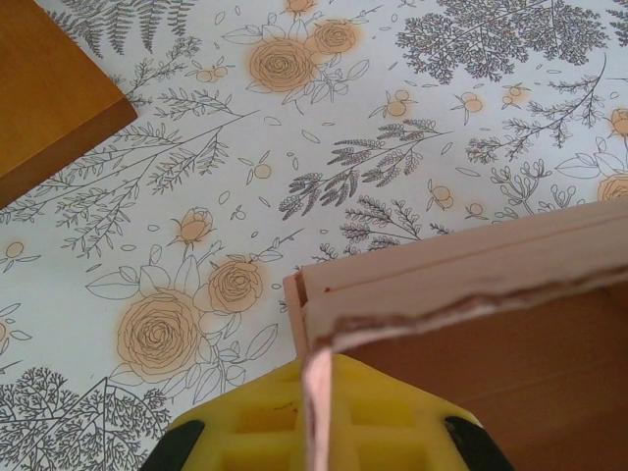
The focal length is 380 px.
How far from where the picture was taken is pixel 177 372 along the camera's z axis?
175mm

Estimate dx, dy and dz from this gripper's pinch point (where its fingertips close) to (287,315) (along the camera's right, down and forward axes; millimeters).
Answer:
(-16, 4, 92)

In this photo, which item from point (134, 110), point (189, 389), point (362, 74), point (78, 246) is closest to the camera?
point (189, 389)

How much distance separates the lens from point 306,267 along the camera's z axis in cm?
19.3

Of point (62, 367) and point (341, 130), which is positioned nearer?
point (62, 367)

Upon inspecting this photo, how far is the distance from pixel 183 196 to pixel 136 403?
10.3 cm

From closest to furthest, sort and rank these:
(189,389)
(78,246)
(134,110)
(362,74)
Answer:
(189,389)
(78,246)
(134,110)
(362,74)

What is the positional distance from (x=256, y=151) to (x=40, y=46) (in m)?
0.138

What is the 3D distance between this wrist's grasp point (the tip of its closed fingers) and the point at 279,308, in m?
0.095

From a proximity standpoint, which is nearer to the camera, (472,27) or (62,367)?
(62,367)

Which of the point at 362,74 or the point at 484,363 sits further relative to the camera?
the point at 362,74

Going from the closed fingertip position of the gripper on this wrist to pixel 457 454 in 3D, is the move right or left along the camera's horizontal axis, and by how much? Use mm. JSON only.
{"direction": "right", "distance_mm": 18}

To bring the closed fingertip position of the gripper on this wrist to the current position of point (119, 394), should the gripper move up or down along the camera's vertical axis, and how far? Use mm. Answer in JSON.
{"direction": "down", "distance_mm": 37}

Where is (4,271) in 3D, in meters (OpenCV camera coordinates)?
(-0.156, 0.018, 0.189)

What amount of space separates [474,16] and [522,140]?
0.102 m

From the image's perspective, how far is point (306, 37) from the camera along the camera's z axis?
0.816ft

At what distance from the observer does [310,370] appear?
0.082m

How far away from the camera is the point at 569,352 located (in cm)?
18.3

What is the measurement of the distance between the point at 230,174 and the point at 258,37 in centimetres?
10.2

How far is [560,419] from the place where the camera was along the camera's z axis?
0.174 meters

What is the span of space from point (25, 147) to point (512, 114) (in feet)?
0.896

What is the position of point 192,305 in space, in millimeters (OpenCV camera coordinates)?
(-61, 34, 186)

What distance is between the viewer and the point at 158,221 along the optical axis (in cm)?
20.1

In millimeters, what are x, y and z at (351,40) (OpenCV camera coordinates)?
(22, -128, 249)

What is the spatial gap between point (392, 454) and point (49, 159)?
222 millimetres

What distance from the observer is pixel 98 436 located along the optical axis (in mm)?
165

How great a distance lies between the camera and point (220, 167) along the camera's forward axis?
0.699 ft
